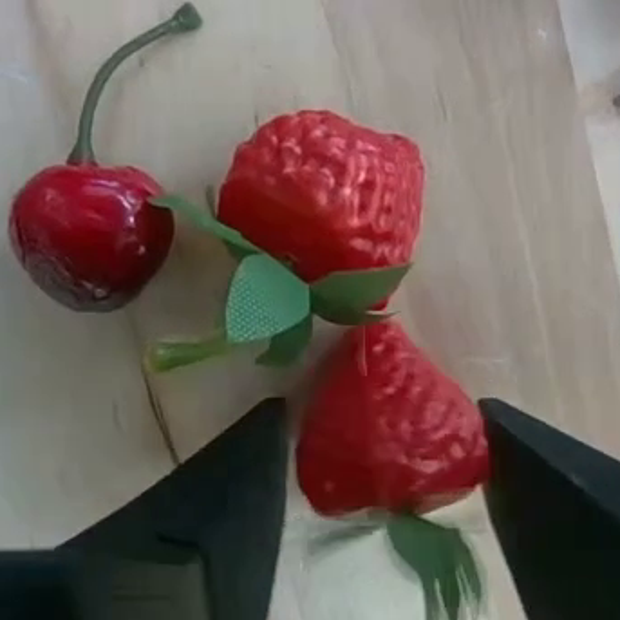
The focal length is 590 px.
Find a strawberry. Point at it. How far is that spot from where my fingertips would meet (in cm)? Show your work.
Where the fingertips would meet: pixel (396, 423), depth: about 10.9 cm
Strawberry: pixel (393, 445), depth: about 8.6 cm
Forward = object depth - fingertip depth = 8.6 - 10.9 = -2.3 cm
Right of the fingertips: about -0.3 cm
Down from the fingertips: about -0.1 cm
Straight-line distance = sqrt(forward^2 + right^2 + down^2) = sqrt((-2.3)^2 + (-0.3)^2 + (-0.1)^2) = 2.3 cm
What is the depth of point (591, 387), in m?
0.122
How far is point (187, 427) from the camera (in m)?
0.107
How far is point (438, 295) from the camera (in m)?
0.113
